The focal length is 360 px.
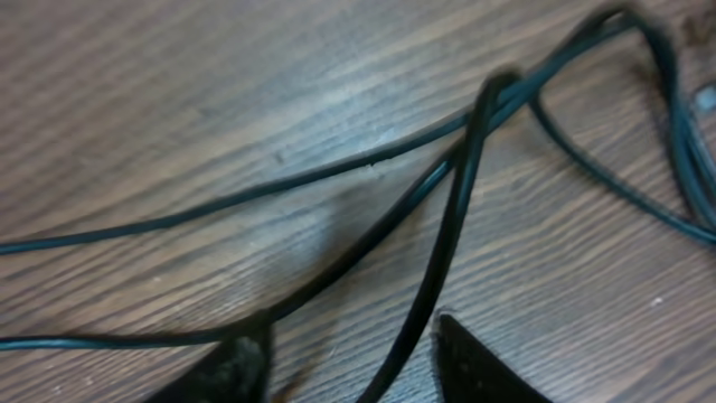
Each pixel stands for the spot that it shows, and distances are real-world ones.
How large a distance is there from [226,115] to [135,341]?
3.90 inches

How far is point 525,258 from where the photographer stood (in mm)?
147

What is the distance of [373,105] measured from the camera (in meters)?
0.149

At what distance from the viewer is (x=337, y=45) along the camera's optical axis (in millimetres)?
150

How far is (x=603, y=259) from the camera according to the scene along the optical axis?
14.7cm

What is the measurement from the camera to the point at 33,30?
150mm

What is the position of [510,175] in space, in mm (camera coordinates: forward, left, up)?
(148, -62, 11)

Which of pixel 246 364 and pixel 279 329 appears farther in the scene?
pixel 279 329

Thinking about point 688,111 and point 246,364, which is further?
point 688,111

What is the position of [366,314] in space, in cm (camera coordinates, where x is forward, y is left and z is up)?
(14.6, -0.3, -4.5)

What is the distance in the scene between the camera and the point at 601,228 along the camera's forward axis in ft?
0.482

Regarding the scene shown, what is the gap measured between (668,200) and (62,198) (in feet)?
0.817

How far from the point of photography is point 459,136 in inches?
5.84

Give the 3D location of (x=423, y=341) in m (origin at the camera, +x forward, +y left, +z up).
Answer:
(0.146, -0.026, -0.056)

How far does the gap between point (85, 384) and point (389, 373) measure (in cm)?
12.3

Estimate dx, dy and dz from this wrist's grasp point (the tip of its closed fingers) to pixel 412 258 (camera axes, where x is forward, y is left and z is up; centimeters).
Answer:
(5.2, -2.2, 1.1)

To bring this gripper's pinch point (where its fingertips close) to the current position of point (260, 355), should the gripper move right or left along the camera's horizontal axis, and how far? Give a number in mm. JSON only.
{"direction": "left", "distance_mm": 21}

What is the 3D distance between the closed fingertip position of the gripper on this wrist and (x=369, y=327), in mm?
54

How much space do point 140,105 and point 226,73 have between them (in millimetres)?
38

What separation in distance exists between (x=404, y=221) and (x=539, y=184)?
5.7cm

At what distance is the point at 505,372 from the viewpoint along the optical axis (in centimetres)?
6.4

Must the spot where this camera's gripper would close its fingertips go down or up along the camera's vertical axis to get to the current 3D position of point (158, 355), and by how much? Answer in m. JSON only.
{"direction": "down", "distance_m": 0.028}

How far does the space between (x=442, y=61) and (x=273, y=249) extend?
0.103 m

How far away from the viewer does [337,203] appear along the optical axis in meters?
0.148
